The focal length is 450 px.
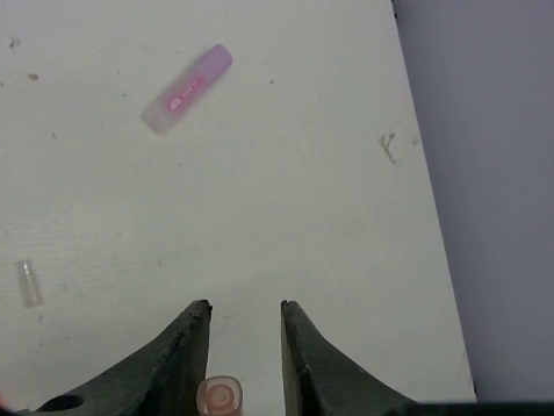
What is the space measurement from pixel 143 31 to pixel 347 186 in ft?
0.934

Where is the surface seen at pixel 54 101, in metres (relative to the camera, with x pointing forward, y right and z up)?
(0.354, -0.173, 0.082)

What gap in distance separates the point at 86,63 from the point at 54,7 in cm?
4.9

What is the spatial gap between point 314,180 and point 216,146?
13.2 cm

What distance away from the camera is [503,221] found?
66.3 cm

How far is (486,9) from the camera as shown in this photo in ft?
2.197

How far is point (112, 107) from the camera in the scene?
38.5 centimetres

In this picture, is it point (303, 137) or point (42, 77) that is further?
point (303, 137)

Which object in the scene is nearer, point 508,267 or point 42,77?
point 42,77

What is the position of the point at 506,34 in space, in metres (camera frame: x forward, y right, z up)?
(0.650, 0.325, 0.245)

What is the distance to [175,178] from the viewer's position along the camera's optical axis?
1.344 ft

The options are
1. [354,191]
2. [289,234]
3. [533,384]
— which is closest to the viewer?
[289,234]

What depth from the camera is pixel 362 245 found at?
55.6 centimetres

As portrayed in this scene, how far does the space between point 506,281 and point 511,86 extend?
0.922ft

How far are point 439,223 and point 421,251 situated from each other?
12.4 centimetres

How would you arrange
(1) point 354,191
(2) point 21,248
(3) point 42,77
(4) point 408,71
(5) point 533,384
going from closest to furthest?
1. (2) point 21,248
2. (3) point 42,77
3. (1) point 354,191
4. (5) point 533,384
5. (4) point 408,71

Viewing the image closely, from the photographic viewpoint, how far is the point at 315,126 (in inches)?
21.47

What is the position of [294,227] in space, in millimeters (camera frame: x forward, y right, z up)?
(489, 19, -21)

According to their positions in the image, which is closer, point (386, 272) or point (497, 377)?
point (386, 272)

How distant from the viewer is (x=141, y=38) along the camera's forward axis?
41.7cm

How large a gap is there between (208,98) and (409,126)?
13.72 inches

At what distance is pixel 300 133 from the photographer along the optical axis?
52.5 cm

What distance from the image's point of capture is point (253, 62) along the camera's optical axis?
1.647ft
